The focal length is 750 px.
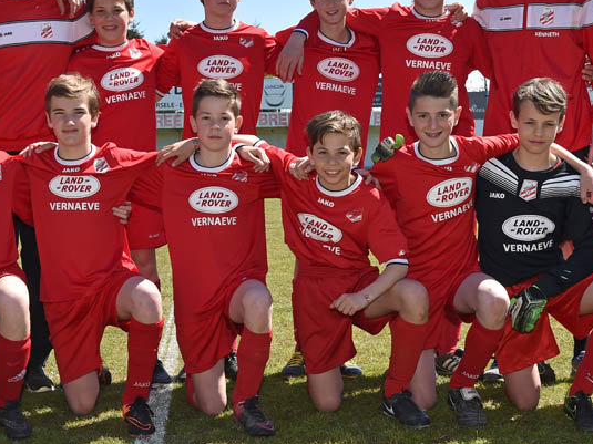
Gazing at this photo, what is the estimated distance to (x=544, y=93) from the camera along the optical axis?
384 cm

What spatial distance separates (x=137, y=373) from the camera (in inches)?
140

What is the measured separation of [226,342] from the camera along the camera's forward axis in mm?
3833

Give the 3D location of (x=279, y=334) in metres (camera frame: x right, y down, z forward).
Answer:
(-0.12, 0.82, 5.52)

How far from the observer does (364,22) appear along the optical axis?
4.79 meters

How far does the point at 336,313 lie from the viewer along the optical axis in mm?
3826

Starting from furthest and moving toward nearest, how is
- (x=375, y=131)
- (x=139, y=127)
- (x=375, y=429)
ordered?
1. (x=375, y=131)
2. (x=139, y=127)
3. (x=375, y=429)

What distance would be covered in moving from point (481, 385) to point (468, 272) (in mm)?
760

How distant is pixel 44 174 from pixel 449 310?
2.22 meters

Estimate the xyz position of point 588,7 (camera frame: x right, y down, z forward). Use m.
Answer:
(1.71, -1.27, 4.52)

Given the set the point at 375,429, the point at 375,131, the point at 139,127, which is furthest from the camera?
the point at 375,131

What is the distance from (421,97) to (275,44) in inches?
54.8

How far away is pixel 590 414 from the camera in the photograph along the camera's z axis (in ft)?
12.0

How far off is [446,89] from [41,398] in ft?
8.83

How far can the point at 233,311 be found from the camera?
375 cm

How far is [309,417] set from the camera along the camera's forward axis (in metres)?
3.71

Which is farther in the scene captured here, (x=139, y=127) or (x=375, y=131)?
(x=375, y=131)

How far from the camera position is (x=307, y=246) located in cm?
396

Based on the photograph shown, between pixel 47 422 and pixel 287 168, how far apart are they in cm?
173

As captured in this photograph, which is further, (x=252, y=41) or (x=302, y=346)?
(x=252, y=41)

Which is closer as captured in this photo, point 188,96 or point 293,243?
point 293,243

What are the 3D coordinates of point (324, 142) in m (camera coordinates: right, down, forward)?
(0.13, -0.39, 3.69)

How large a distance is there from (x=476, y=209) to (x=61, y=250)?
7.16ft
